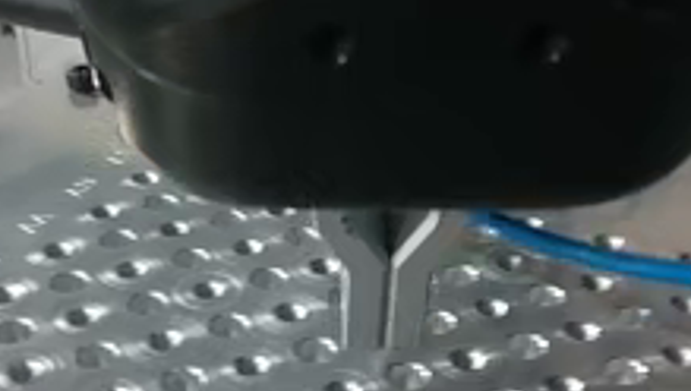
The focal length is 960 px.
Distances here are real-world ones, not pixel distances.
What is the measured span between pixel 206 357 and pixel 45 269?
51mm

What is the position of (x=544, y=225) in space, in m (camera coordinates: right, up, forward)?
(0.051, -0.008, 0.249)

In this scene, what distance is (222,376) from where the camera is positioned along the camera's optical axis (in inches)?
7.48

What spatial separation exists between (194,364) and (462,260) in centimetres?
7.3

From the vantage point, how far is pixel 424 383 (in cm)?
19.2

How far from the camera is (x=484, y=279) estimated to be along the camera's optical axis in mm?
226

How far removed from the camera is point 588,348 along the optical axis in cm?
20.5

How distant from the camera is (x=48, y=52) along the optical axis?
1.919 meters

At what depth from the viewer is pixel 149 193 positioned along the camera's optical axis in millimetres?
252

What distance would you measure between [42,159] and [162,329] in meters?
0.087

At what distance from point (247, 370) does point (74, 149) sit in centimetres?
10.9

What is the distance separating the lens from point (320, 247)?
9.22 inches

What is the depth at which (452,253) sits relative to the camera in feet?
0.769

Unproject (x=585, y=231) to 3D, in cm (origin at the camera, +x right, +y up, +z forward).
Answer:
(6.1, -0.9, 24.6)

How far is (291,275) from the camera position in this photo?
8.76 inches

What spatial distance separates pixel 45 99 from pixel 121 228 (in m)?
0.084

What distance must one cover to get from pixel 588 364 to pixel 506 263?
0.040 m

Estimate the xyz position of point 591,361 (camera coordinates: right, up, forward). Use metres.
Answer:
(0.051, -0.035, 0.201)
